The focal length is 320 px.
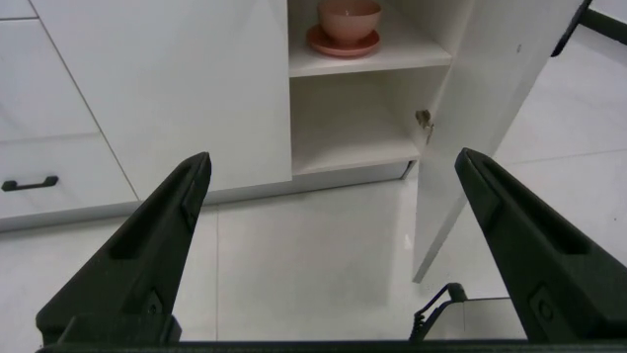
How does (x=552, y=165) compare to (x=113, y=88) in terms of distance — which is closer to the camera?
(x=113, y=88)

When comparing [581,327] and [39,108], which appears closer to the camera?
[581,327]

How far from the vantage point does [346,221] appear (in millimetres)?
888

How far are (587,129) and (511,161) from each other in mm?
449

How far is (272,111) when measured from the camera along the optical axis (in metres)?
0.703

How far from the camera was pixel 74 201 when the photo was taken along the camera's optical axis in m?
0.759

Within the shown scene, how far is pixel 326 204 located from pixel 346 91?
412 millimetres

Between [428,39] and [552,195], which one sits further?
[552,195]

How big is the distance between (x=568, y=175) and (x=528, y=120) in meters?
0.311

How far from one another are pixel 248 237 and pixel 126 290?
2.631 feet

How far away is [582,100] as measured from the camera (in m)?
1.428

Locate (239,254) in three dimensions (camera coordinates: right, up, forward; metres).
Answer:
(-0.185, -0.198, 0.815)

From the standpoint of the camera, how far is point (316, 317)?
2.342ft

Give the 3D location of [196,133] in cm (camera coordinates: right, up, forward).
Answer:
(-25.0, 9.1, 70.0)

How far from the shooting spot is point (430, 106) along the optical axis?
2.720 feet

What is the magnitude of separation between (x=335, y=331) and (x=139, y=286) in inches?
27.50

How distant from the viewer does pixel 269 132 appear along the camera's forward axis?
74.0 cm

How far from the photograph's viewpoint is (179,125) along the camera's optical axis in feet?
2.217

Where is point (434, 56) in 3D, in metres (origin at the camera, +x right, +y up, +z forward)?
(0.273, 0.267, 0.725)

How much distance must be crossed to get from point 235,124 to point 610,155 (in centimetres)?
136.1

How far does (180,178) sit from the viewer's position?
4.39 inches

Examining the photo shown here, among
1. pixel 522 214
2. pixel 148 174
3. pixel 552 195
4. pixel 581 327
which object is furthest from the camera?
pixel 552 195

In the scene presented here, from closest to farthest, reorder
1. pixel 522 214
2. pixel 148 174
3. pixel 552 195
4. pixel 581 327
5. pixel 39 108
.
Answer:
pixel 581 327 < pixel 522 214 < pixel 39 108 < pixel 148 174 < pixel 552 195
